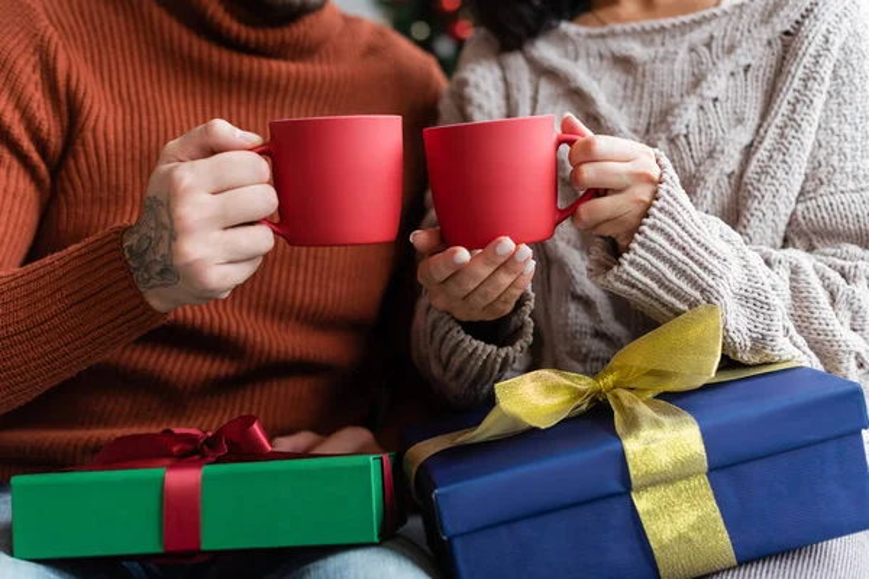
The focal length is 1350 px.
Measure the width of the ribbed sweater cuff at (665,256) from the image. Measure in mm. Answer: Roughly 96 millimetres.
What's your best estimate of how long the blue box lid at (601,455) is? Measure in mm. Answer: Roughly 300 millimetres.
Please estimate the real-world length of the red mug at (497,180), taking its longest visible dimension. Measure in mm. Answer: Roughly 112 millimetres.
